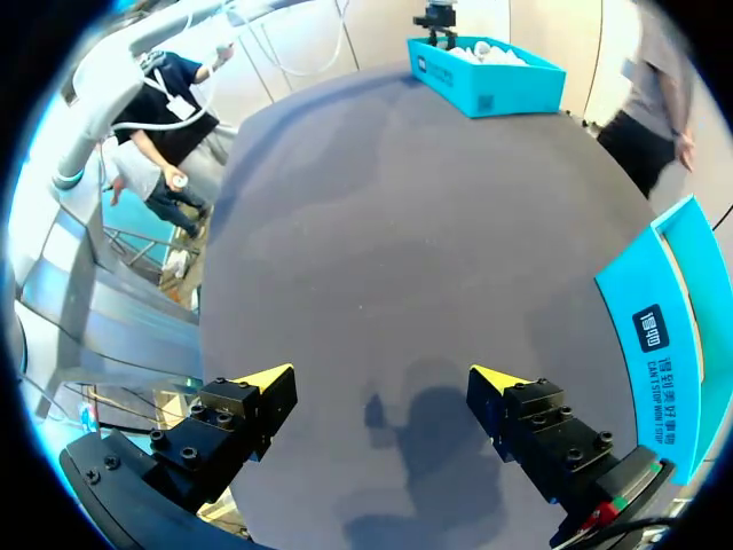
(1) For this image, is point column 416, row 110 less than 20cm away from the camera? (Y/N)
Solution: N
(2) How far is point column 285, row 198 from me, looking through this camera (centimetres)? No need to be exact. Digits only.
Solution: 42
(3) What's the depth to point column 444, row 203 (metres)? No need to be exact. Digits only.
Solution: 0.34
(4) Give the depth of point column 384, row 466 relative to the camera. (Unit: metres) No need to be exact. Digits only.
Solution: 0.22
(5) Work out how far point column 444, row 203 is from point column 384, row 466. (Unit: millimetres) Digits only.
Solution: 369
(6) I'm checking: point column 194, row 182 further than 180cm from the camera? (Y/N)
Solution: N
